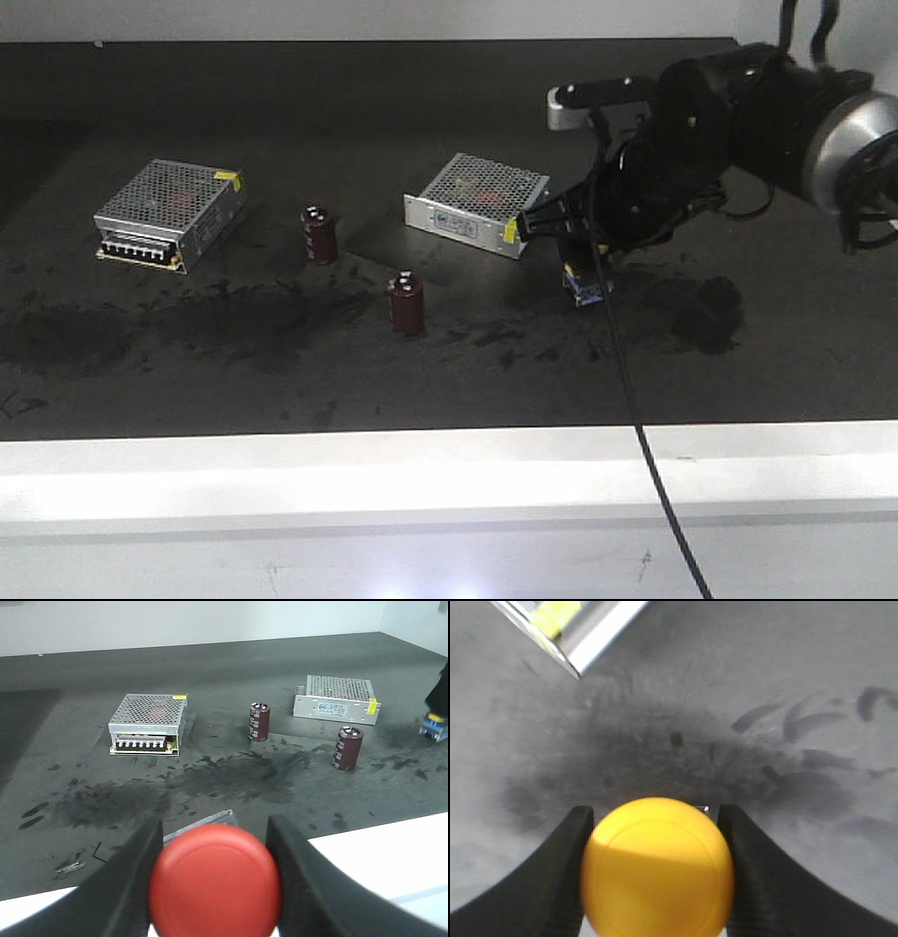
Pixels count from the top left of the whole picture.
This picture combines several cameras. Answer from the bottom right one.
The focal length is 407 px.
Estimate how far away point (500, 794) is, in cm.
18.0
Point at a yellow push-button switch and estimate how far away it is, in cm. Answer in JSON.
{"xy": [656, 876], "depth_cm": 9.6}
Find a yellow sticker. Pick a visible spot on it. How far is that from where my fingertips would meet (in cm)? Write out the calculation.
Where the fingertips would meet: at (656, 836), depth ~ 12.0 cm
Yellow sticker: at (557, 610), depth ~ 15.2 cm
Forward = object depth - fingertip depth = 15.2 - 12.0 = 3.2 cm
Right of the fingertips ~ -3.7 cm
Down from the fingertips ~ -7.7 cm
Distance = sqrt(forward**2 + right**2 + down**2) = sqrt(3.2**2 + (-3.7)**2 + (-7.7)**2) = 9.1 cm
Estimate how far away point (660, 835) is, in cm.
9.9
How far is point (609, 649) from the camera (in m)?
0.190
